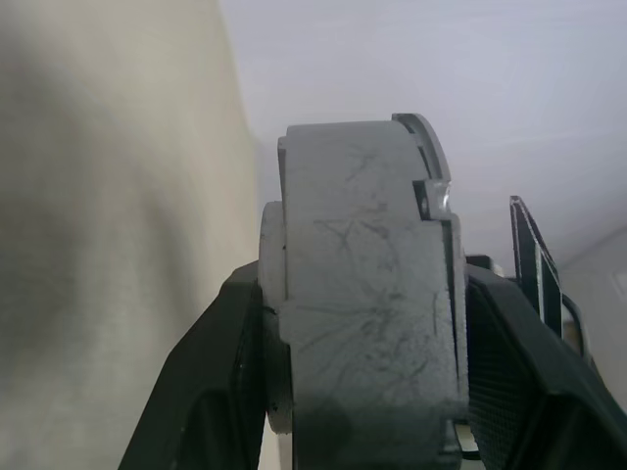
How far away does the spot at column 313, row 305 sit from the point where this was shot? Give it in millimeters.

From where the picture was taken, the spot at column 313, row 305 is about 67 mm away.

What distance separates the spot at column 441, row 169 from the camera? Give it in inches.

The depth of the spot at column 441, row 169 is 3.2 in.

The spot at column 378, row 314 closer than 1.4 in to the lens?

No

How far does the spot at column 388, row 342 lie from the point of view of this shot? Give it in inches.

The estimated depth of the spot at column 388, row 342 from the camera is 2.5 in.

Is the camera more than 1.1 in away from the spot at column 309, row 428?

Yes

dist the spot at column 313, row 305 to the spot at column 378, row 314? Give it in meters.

The straight-line distance between the spot at column 313, row 305 and the spot at column 378, row 314 is 0.011 m.

